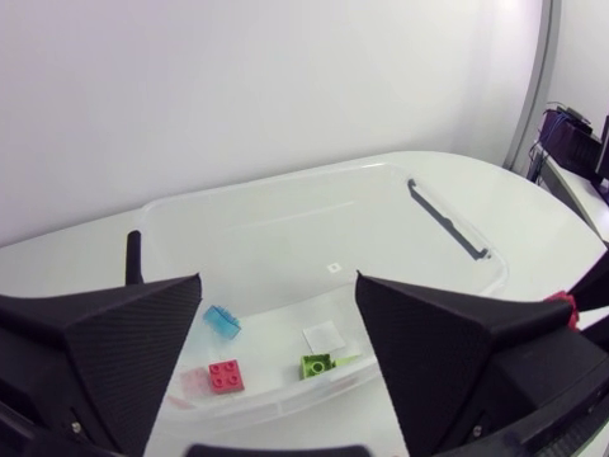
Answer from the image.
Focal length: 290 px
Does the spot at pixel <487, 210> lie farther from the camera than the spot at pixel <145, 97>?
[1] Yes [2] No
[1]
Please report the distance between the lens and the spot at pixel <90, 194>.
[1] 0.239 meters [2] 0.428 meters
[2]
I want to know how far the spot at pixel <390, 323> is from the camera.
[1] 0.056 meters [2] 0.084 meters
[2]
